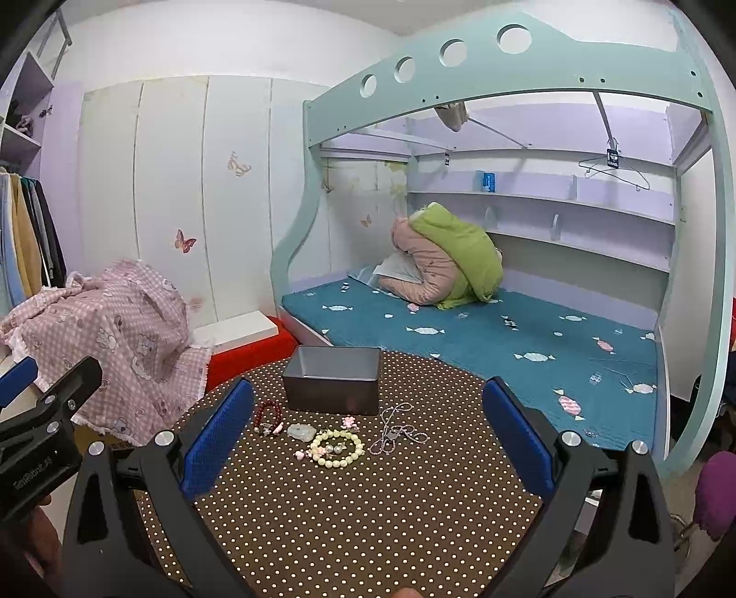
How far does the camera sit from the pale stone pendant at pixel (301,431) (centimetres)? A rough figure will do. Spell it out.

Thirty-six centimetres.

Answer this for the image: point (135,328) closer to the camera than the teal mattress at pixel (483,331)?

Yes.

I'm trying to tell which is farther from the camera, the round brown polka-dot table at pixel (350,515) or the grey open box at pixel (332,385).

The grey open box.

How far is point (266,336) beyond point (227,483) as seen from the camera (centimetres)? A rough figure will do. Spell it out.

One hundred twelve centimetres.

